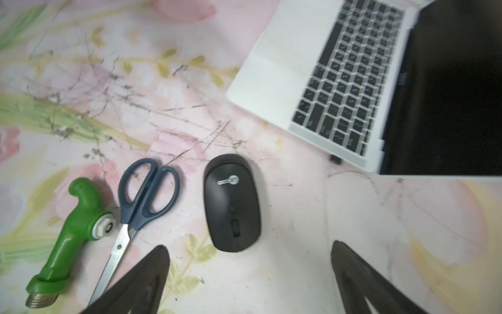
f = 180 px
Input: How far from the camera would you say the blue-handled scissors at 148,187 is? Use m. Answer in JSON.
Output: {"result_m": 0.199}
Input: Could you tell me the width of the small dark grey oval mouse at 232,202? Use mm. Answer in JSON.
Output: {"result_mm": 57}
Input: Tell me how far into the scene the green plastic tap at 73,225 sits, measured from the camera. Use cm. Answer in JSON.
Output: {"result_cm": 17.0}
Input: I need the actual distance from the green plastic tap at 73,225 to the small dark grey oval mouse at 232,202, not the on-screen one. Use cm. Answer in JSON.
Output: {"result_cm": 15.5}
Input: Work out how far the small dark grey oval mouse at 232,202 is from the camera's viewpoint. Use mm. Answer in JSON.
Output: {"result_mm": 183}
